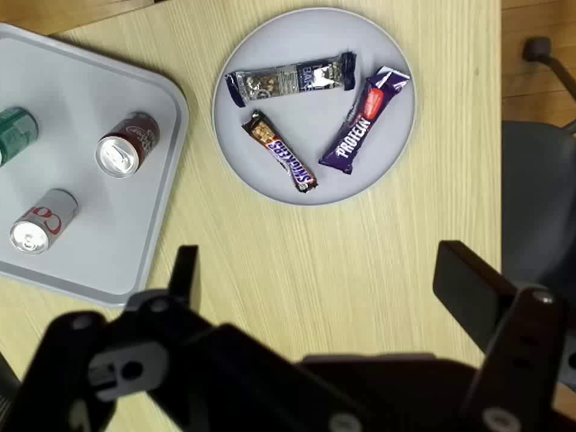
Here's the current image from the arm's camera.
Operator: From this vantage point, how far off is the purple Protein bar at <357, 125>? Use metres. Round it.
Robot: 0.56 m
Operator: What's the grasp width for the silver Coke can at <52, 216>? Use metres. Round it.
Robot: 0.05 m
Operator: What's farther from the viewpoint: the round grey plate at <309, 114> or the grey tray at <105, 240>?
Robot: the grey tray
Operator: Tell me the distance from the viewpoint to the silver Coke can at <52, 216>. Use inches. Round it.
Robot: 24 in
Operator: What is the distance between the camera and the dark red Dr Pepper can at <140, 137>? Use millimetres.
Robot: 544 mm
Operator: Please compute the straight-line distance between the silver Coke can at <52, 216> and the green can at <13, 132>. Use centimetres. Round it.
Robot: 12 cm
